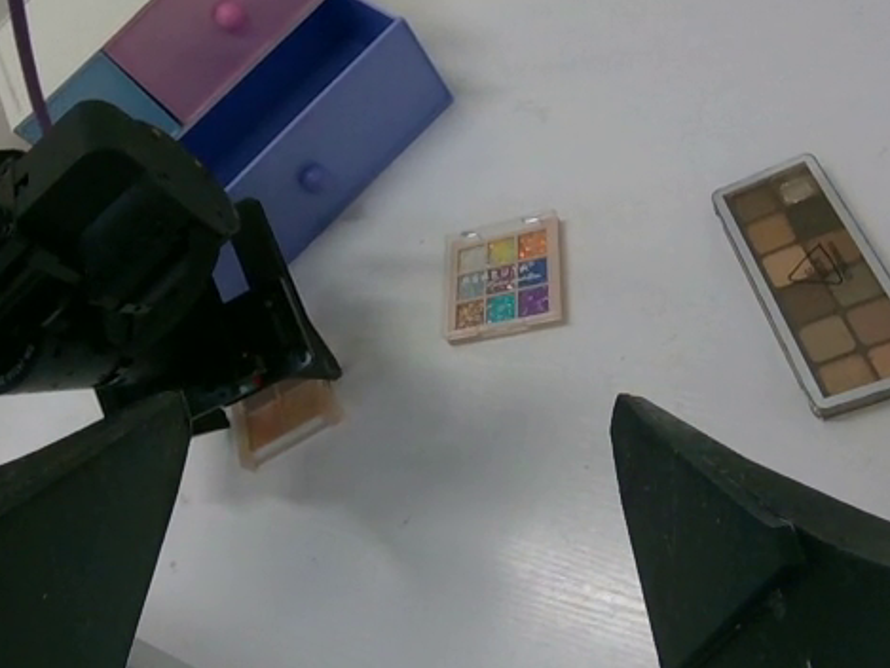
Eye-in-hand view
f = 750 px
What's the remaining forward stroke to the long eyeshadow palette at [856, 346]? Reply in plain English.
I'd say 11.6 cm.
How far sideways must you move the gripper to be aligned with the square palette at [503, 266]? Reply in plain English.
Looks like 5.0 cm right.
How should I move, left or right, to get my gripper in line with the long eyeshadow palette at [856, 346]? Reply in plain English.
Easy: right.
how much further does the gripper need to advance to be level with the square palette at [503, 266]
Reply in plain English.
Approx. 22.2 cm.
